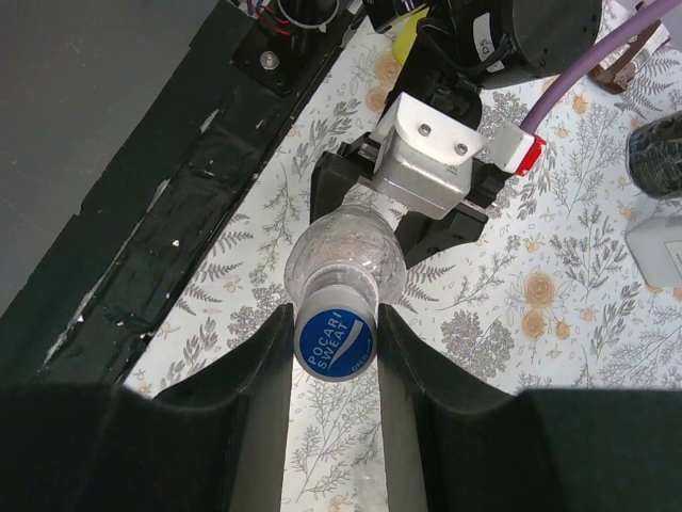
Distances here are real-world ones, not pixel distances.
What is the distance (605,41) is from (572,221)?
1.217 ft

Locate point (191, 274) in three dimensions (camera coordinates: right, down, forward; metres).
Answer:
(-0.150, 0.014, 0.419)

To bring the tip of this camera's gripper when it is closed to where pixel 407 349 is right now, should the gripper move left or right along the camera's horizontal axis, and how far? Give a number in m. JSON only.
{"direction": "right", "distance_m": 0.017}

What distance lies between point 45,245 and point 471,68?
0.399m

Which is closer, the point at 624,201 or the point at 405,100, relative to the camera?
the point at 405,100

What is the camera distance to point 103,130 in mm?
409

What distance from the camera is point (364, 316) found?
0.138m

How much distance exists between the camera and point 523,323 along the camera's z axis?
477mm

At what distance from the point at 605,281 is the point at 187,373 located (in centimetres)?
48.7

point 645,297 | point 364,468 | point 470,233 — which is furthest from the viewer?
point 645,297

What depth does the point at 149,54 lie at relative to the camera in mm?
421

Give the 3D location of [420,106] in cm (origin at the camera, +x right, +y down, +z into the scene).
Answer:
(3.8, -7.4, 20.1)

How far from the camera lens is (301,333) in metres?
0.113

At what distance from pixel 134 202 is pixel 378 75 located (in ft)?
0.956

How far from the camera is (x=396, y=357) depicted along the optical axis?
9.8cm

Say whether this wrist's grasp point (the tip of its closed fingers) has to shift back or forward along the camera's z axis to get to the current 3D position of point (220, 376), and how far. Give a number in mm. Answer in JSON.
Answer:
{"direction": "back", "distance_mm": 65}

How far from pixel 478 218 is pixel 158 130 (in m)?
0.331

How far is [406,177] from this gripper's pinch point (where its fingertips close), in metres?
0.078

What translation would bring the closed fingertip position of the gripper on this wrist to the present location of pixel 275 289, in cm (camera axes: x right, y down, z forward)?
(-6.6, 1.0, 28.0)

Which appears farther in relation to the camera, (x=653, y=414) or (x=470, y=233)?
(x=470, y=233)

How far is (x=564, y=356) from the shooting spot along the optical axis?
484mm

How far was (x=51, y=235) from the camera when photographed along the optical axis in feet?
1.294

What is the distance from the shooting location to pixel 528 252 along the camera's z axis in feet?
1.585

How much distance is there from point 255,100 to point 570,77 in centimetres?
33.7

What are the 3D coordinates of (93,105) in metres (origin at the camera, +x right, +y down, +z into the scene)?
(-0.245, -0.153, 0.409)

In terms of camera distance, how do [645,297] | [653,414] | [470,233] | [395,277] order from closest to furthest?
1. [653,414]
2. [395,277]
3. [470,233]
4. [645,297]

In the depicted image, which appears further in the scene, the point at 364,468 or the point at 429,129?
the point at 364,468
